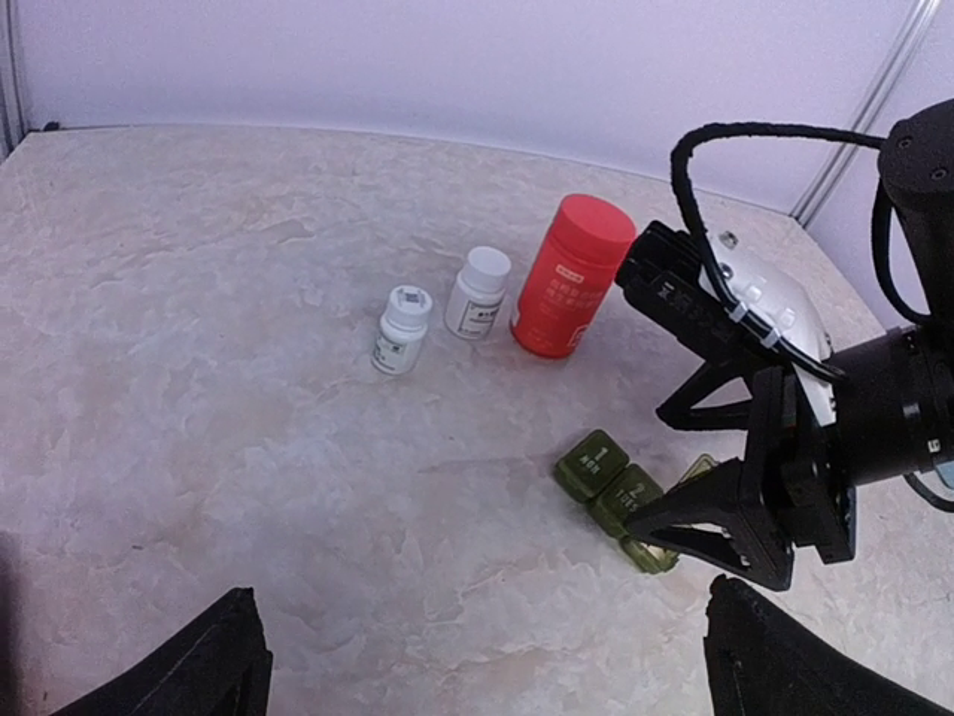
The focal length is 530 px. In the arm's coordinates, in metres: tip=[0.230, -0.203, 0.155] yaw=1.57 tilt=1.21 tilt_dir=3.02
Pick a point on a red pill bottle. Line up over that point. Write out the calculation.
Red pill bottle: at (591, 234)
Going straight down, the gripper lands at: (385, 693)
Error right in the image ≈ 0.084 m
Error up in the image ≈ 0.227 m
Image right, in the arm's axes = (cos(yaw), sin(yaw)) = (cos(1.57), sin(1.57)) = (0.001, 1.000)
Image up, in the arm's axes = (-sin(yaw), cos(yaw)) = (-1.000, 0.001)
Move = error right × image right + error up × image up = 0.084 × (0.001, 1.000) + 0.227 × (-1.000, 0.001) = (-0.227, 0.084) m
Goal = tip + move = (0.230, -0.203) + (-0.227, 0.084) = (0.003, -0.119) m
Distance to move = √((-0.227)² + 0.084²) = 0.242 m
Lined up before moving (within 0.02 m)? 0.242 ≥ 0.02, so no
